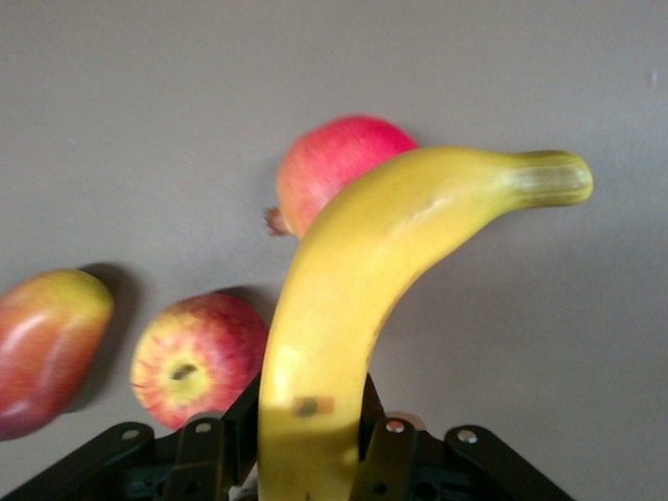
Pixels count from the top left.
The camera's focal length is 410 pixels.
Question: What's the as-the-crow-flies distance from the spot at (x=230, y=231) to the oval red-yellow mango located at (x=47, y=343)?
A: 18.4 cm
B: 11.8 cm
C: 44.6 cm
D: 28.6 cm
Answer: B

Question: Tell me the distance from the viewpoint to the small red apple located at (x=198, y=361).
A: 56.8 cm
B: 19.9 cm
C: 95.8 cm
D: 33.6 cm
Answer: B

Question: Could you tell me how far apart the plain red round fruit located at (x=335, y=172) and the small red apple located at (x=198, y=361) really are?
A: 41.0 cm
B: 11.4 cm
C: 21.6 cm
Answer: B

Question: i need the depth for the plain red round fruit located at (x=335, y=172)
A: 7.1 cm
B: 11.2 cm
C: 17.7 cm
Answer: C

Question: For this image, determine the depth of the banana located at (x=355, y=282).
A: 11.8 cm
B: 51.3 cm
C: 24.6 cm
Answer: A

